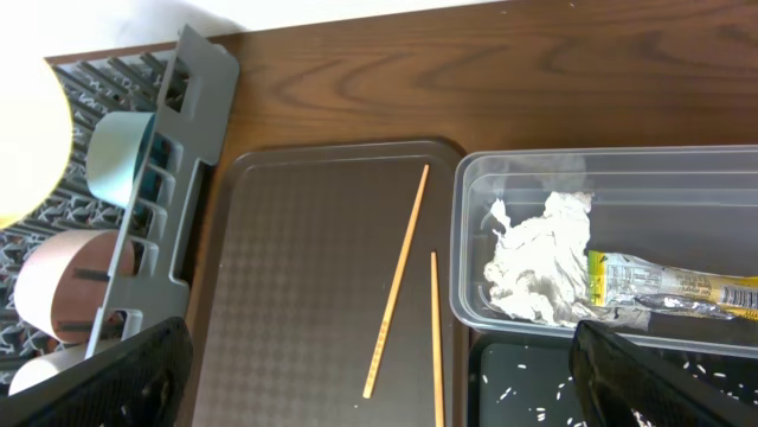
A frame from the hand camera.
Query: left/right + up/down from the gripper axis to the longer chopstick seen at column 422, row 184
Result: right 0.047 meters and down 0.072 meters
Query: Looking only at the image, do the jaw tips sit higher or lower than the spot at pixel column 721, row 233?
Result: lower
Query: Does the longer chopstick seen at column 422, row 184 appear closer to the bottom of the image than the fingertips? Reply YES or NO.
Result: NO
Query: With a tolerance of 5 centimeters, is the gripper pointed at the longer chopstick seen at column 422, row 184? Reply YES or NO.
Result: NO
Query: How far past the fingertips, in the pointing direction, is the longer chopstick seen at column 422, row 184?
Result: around 0.313 meters
